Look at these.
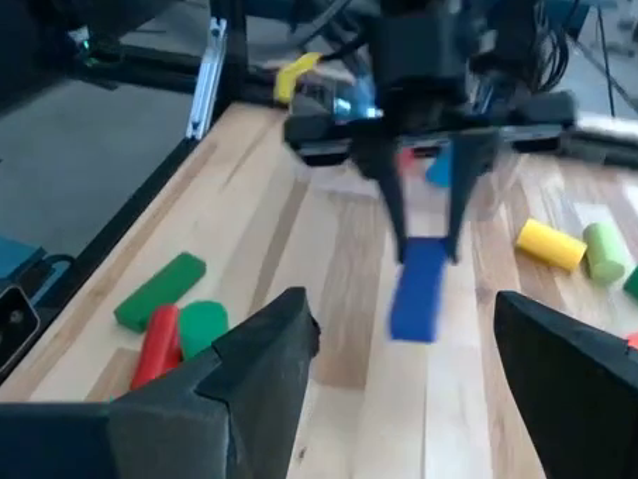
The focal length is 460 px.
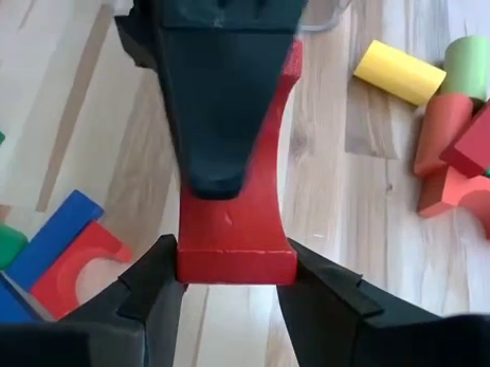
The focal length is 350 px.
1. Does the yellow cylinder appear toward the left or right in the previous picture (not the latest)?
right
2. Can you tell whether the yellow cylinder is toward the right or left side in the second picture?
right
